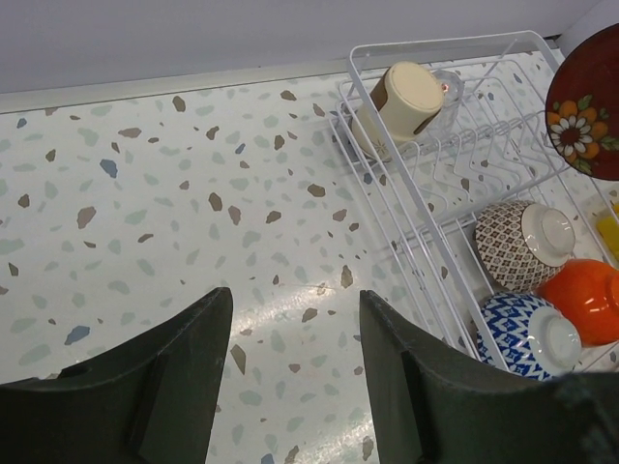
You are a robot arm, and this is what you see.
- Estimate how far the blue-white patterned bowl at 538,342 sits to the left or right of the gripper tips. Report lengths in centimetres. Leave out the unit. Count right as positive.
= 22.9
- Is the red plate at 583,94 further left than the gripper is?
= no
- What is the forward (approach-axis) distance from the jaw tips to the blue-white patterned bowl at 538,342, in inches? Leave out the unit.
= 3.3
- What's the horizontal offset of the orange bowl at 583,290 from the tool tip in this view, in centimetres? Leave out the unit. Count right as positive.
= 31.7
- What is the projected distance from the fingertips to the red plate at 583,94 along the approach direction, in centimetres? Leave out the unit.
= 30.4
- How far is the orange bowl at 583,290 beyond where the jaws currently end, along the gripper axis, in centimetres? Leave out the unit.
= 15.5
